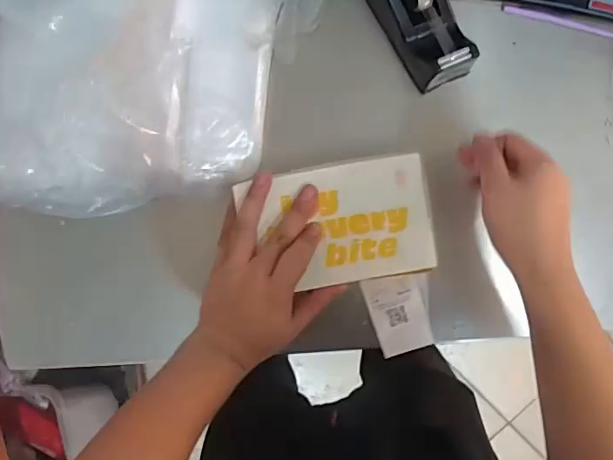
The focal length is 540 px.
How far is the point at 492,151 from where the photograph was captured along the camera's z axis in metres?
0.415

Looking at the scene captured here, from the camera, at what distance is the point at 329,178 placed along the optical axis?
50.1 cm

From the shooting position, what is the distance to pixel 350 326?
56.4 cm

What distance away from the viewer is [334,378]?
1.416 meters

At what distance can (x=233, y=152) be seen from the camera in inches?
20.74

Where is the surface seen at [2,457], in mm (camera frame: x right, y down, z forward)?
(-509, 330, 709)

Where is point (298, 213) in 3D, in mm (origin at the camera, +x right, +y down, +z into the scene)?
(-8, -15, 497)

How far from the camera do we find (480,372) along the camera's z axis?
1438 millimetres

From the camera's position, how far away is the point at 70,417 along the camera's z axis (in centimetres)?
109.3

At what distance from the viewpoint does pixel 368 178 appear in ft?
1.641

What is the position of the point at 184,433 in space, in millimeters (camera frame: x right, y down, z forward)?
(-107, 165, 420)

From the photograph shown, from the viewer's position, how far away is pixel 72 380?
1.166 meters
